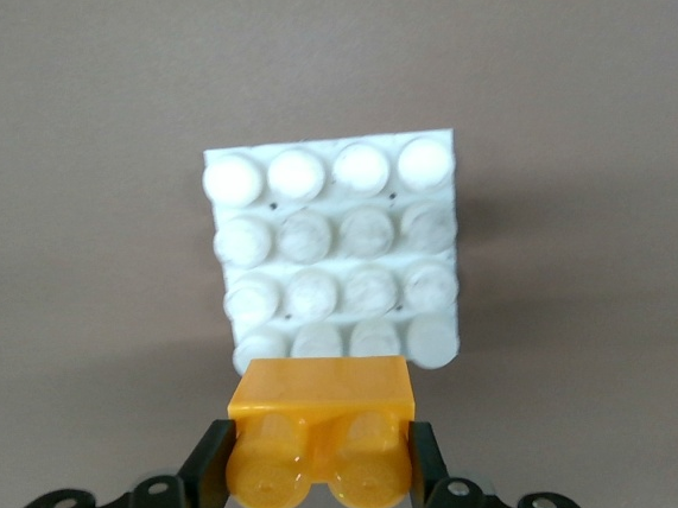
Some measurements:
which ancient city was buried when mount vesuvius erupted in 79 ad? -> pompeii was buried by the eruption, along with nearby towns like herculaneum.
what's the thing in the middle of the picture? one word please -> brick
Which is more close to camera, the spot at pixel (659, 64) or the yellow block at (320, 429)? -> the yellow block at (320, 429)
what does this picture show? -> a black gripper holds an orange toy brick in front of a white studded brick on a plain greyish-brown surface.
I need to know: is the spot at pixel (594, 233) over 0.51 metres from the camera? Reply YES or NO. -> NO
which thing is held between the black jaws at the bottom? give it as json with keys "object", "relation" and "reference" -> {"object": "orange brick", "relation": "between", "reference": "black gripper jaws"}
